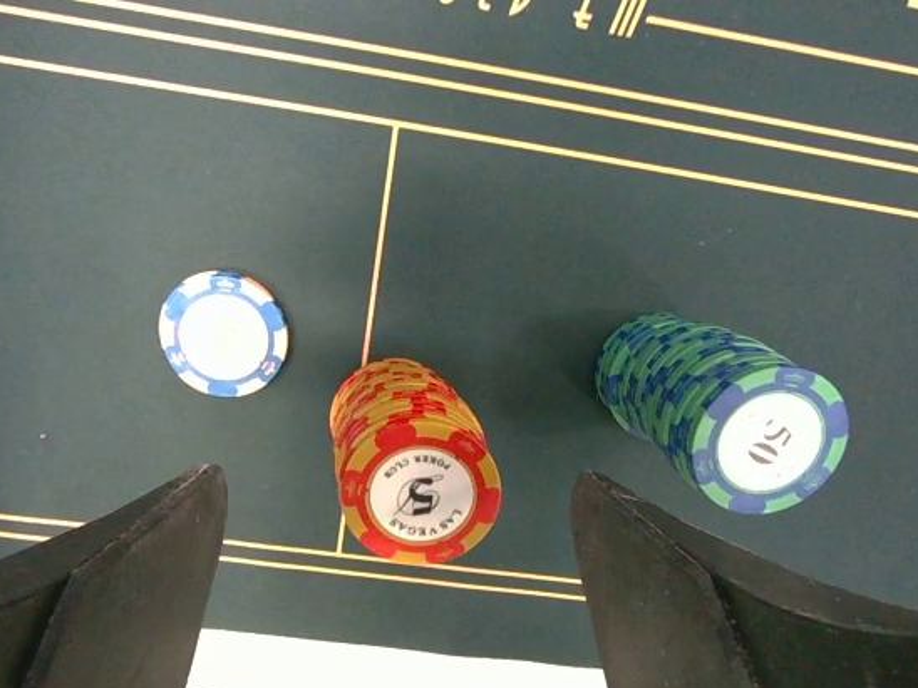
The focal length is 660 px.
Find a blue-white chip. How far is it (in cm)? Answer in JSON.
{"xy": [223, 330], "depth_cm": 20.9}
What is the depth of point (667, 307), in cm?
21.9
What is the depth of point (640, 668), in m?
0.106
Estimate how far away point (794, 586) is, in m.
0.082
